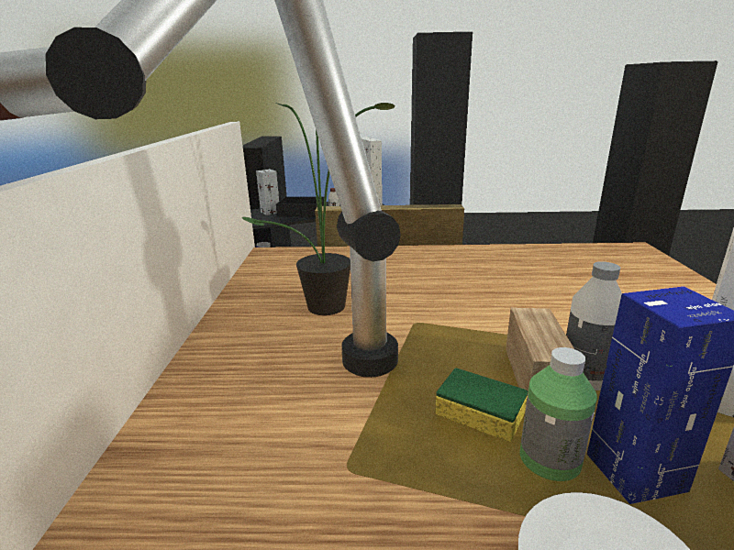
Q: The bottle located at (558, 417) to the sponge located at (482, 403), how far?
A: Approx. 4.0 inches
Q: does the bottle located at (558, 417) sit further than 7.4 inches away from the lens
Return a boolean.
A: True
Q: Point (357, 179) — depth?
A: Approx. 20.9 inches
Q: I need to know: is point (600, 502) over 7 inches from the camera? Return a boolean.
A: True
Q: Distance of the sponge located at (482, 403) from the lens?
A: Approx. 20.5 inches
